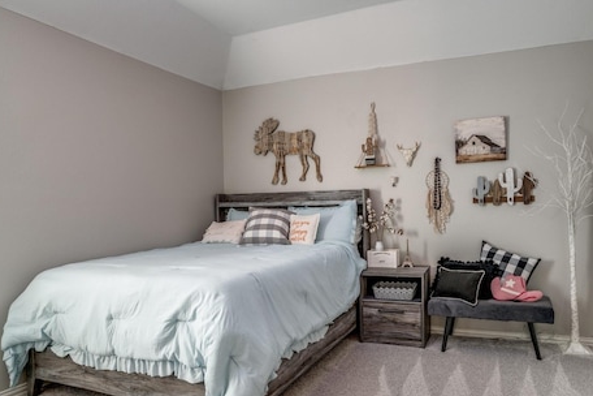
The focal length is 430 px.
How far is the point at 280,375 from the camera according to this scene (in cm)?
231

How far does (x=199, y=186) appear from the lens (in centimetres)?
436

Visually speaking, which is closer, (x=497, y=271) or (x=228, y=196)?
(x=497, y=271)

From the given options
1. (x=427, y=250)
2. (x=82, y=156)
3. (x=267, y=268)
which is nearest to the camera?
(x=267, y=268)

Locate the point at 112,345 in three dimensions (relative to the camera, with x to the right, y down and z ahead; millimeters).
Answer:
(-931, 751, 2229)

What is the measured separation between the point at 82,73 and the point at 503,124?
3269 mm

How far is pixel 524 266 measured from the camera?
3.32 meters

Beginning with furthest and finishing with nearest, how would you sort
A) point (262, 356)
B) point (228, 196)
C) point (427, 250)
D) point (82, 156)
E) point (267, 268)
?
point (228, 196), point (427, 250), point (82, 156), point (267, 268), point (262, 356)

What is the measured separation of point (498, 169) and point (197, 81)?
2934 millimetres

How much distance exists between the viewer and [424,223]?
3804 millimetres

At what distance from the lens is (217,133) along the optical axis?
4658 mm

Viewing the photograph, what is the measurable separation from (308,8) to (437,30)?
1.07 m

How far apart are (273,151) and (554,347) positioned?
2.99m

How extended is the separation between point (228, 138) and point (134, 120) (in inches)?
49.2

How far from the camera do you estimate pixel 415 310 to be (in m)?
3.34

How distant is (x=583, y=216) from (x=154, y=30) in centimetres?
365

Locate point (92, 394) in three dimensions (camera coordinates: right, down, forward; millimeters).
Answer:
(-1232, 1190, 2665)

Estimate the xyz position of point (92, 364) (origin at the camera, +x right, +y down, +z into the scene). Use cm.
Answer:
(-109, 89, 237)

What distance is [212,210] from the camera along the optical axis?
4.55m

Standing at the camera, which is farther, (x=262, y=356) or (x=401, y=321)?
(x=401, y=321)

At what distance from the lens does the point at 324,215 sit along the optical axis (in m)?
3.93

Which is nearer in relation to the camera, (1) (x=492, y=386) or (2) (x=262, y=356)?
(2) (x=262, y=356)

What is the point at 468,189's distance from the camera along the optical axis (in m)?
3.64
